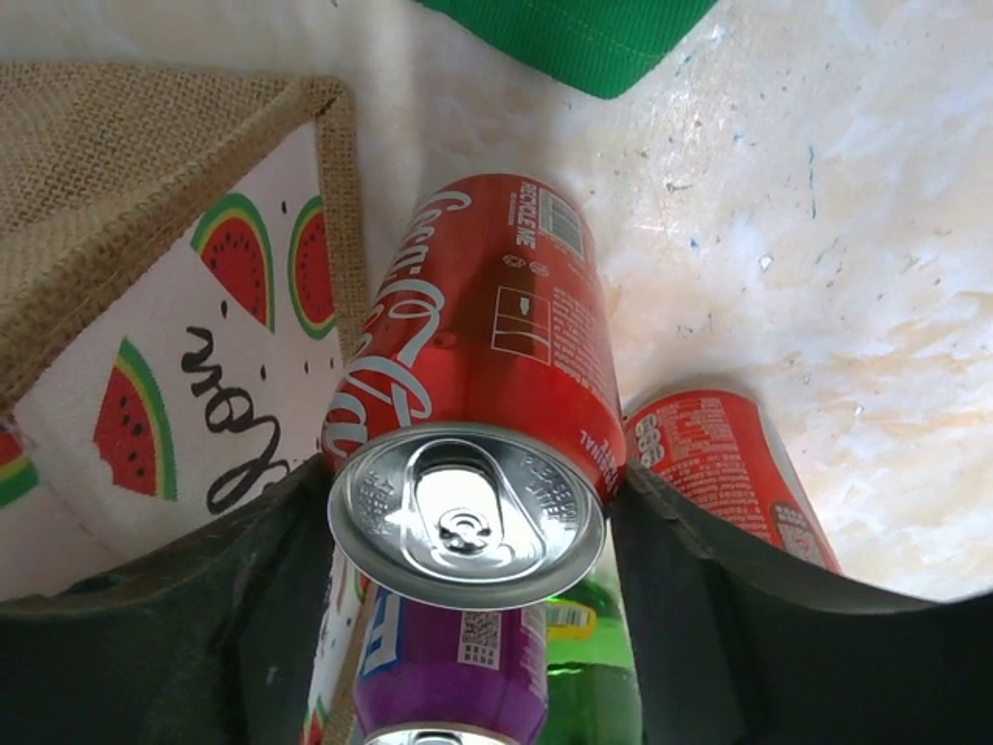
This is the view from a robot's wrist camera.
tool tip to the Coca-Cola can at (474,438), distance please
The gap is 1.8 in.
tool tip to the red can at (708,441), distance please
The gap is 3.8 in.
